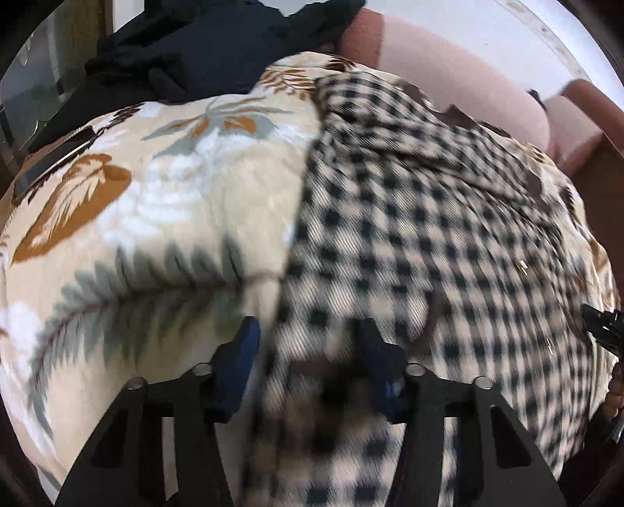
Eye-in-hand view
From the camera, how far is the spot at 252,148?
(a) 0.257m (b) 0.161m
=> b
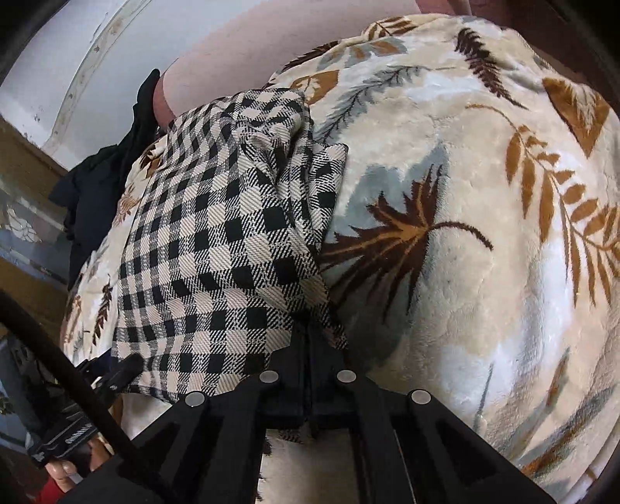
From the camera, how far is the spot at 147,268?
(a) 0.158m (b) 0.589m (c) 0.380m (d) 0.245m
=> a
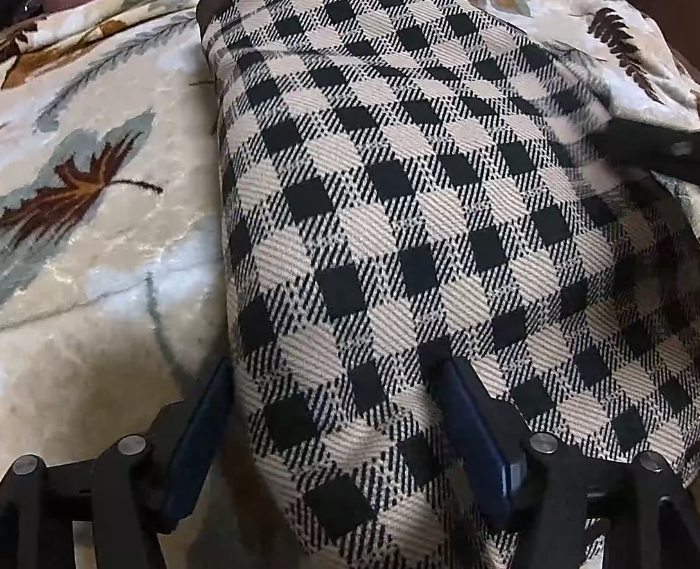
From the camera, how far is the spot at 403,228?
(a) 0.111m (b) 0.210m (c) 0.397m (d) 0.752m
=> a
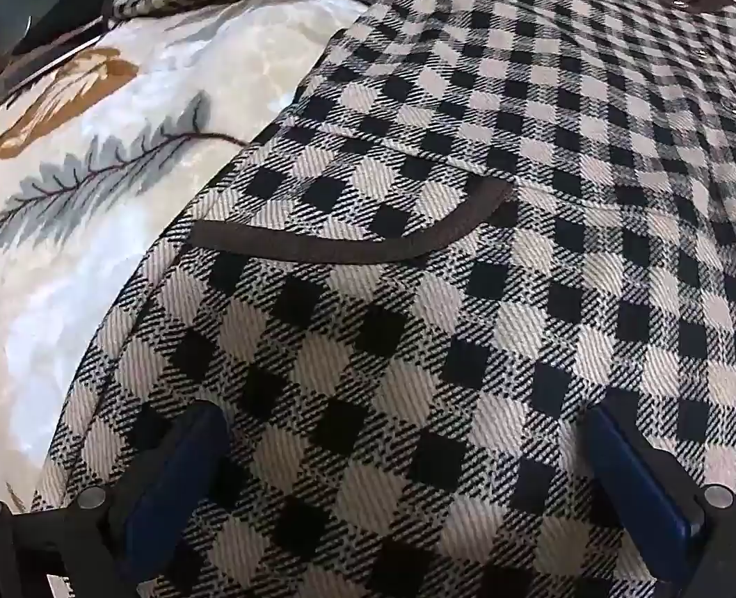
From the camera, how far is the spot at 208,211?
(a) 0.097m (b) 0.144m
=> b
